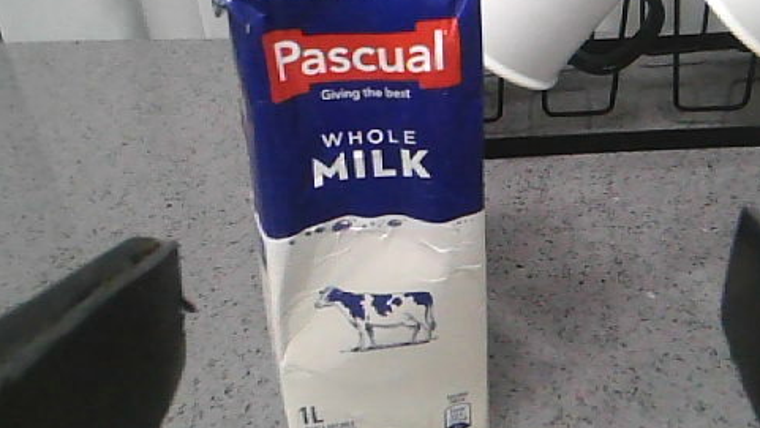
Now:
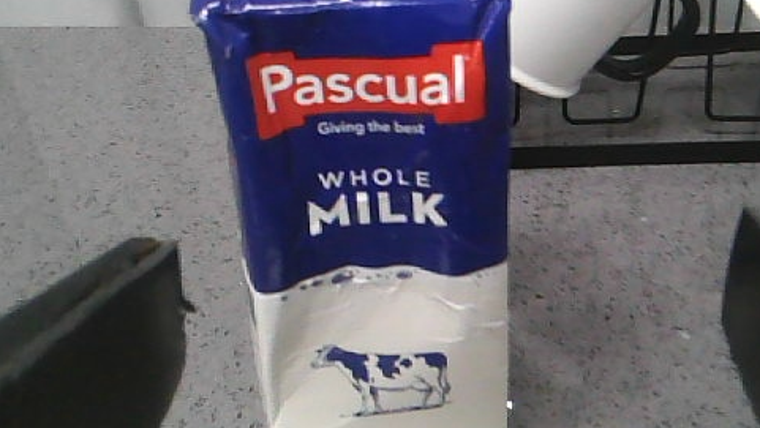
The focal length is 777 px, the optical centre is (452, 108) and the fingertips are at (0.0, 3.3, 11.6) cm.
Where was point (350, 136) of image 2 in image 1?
[348, 101]
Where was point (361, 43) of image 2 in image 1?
[357, 21]
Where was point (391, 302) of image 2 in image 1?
[383, 247]
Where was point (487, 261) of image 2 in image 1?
[465, 210]
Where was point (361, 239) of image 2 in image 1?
[357, 191]
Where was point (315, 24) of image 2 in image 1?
[319, 6]
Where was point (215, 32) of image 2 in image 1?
[237, 12]
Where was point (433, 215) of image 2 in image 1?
[419, 169]
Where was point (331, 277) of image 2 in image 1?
[331, 225]
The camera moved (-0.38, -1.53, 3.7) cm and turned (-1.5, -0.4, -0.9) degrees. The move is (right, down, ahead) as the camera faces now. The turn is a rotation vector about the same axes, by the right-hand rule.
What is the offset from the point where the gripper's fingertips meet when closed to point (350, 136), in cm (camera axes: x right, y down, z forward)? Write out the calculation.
Same point in image 1: (348, 101)
Lens distortion: small
Without the rotation = (348, 101) rotated by (1.5, 0.4, 0.9) degrees = (354, 79)
Disparity in y = 79 - 136 = -57 px
Pixels from centre = 79 - 108 = -29 px
Depth = (focal length * move down - pixels from centre * move ahead) / disparity = (777 * (-1.53) - (-29) * 3.7) / (-57) = (-1188.81 - (-107.3)) / (-57) = -1081.51 / (-57) = 19.0 cm
Right of the camera = (x - centre x) * depth / focal length = (350 - 452) * 19.0 / 777 = -2.5 cm
Down from the camera = (y - centre y) * depth / focal length = (136 - 108) * 19.0 / 777 = 0.7 cm
Offset = (right, down, depth) - fingertips = (-2.5, 0.7, 19.0) - (0.0, 3.3, 11.6) = (-2.5, -2.6, 7.4) cm
Between the fingers? no
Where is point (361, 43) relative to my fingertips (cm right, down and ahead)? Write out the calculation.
Same point in image 1: (357, 21)
Lens distortion: small
Without the rotation = (357, 21) rotated by (1.5, 0.4, 0.9) degrees = (364, -1)
Disparity in y = -1 - 43 = -44 px
Pixels from centre = -1 - 108 = -109 px
Depth = (focal length * move down - pixels from centre * move ahead) / disparity = (777 * (-1.53) - (-109) * 3.7) / (-44) = (-1188.81 - (-403.3)) / (-44) = -785.51 / (-44) = 17.9 cm
Right of the camera = (x - centre x) * depth / focal length = (361 - 452) * 17.9 / 777 = -2.1 cm
Down from the camera = (y - centre y) * depth / focal length = (43 - 108) * 17.9 / 777 = -1.5 cm
Offset = (right, down, depth) - fingertips = (-2.1, -1.5, 17.9) - (0.0, 3.3, 11.6) = (-2.1, -4.8, 6.3) cm
Between the fingers? no
